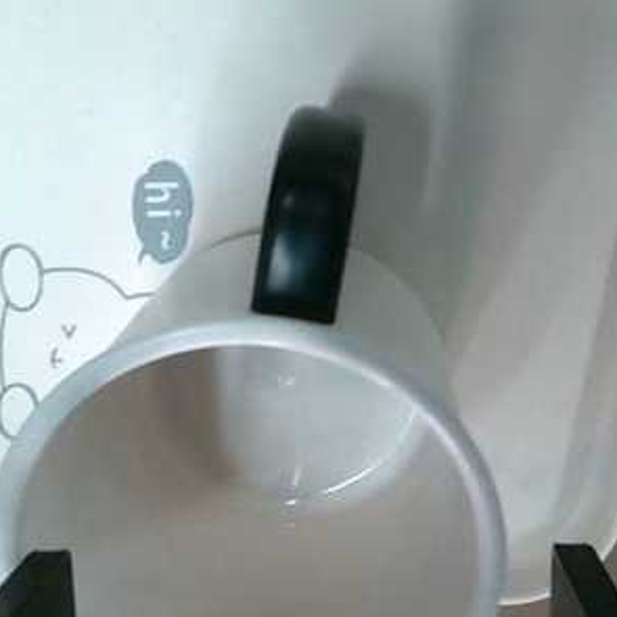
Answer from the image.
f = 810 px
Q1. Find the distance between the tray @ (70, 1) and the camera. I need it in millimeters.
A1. 208 mm.

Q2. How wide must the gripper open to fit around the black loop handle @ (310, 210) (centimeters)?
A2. 1.6 cm.

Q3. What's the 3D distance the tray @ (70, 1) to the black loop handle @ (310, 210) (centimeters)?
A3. 10.9 cm.

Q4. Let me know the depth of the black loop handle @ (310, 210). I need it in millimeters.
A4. 143 mm.

